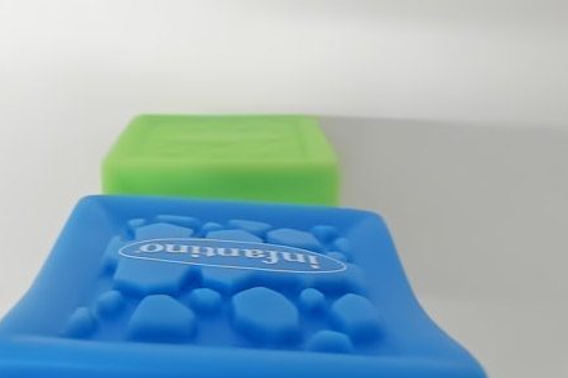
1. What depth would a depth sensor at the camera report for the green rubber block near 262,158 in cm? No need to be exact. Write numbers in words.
fifteen centimetres
